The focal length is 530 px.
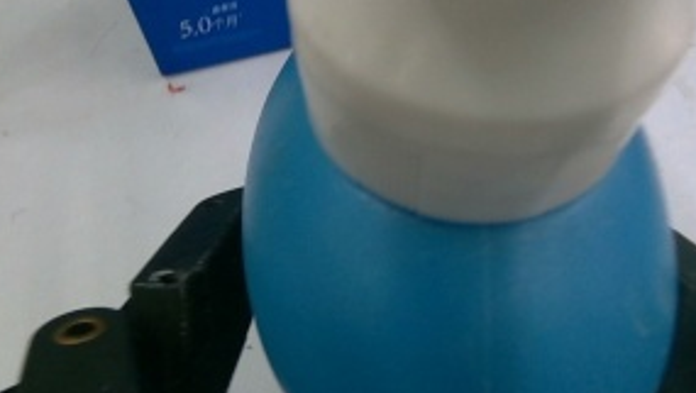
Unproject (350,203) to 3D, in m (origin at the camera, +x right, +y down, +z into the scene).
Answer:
(0.000, 0.001, 0.067)

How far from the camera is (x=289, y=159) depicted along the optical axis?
0.07 meters

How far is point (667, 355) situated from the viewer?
7.6cm

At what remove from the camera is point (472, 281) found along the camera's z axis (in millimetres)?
64

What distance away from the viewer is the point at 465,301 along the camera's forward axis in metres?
0.06

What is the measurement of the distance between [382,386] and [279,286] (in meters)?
0.02

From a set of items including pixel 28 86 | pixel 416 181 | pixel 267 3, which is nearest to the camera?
pixel 416 181

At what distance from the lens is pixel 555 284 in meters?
0.07

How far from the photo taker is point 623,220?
70mm

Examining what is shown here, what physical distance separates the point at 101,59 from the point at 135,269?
5.76 inches

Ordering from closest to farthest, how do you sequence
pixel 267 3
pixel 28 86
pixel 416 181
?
1. pixel 416 181
2. pixel 267 3
3. pixel 28 86

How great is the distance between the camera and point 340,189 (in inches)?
2.67

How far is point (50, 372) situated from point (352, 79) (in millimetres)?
49

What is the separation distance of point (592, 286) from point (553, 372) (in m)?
0.01

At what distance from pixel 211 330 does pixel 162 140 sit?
0.22 metres

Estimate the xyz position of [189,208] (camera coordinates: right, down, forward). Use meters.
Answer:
(-0.075, 0.006, 0.255)

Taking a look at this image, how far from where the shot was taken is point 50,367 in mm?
63

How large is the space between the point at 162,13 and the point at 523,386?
26.0 cm

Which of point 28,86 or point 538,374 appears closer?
point 538,374

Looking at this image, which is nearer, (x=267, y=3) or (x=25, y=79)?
(x=267, y=3)

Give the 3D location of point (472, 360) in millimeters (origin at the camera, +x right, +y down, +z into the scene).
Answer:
(15, 20, 65)

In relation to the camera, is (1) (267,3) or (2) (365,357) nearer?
(2) (365,357)

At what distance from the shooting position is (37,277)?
0.784 feet
